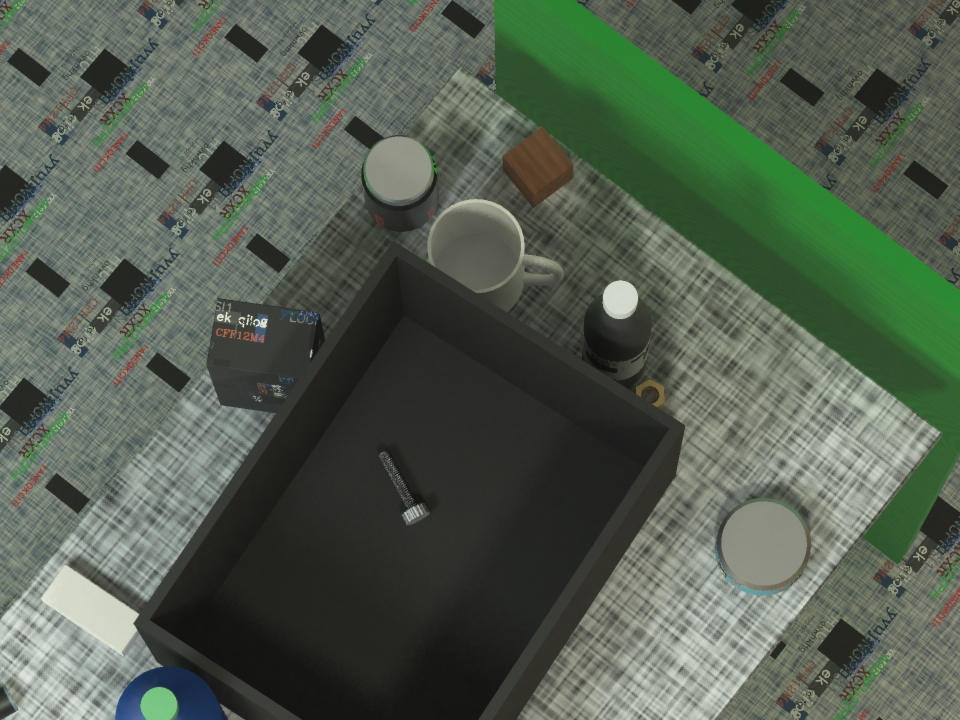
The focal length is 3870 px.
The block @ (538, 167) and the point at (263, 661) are 0.52 metres apart.
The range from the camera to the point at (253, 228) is 4.55 metres.
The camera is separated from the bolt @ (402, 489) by 3.51 metres.
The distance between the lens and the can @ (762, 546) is 3.48 metres.
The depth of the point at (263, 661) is 3.49 metres.
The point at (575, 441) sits 3.53 metres from the camera.
